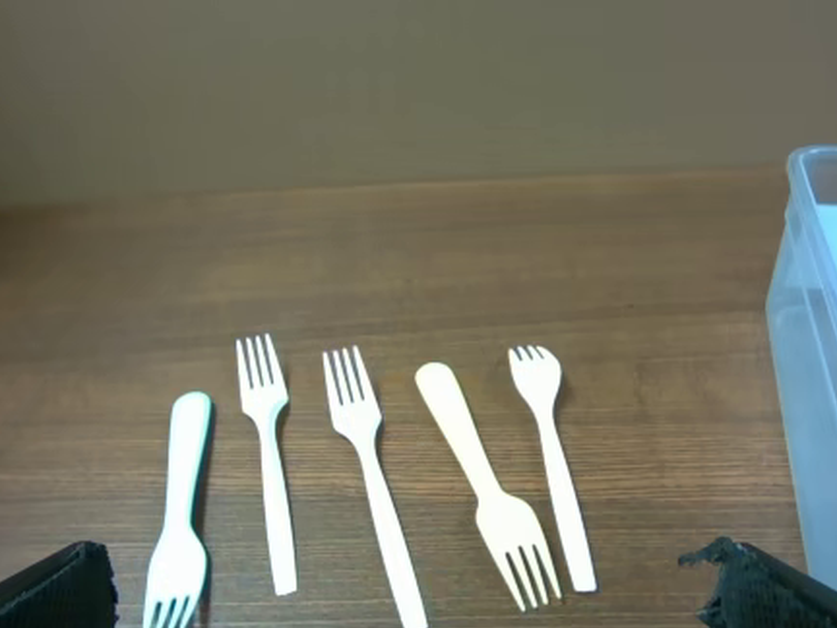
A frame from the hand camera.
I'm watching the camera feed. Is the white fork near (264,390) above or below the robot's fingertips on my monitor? Above
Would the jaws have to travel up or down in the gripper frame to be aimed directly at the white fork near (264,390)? Down
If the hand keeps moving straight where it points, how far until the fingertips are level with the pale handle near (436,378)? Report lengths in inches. 10.1in
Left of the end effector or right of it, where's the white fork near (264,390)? Left
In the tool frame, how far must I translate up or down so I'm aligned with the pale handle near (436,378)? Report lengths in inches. Down by 4.2in
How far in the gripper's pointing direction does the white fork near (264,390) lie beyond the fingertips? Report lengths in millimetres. 256mm
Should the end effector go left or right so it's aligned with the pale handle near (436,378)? Right
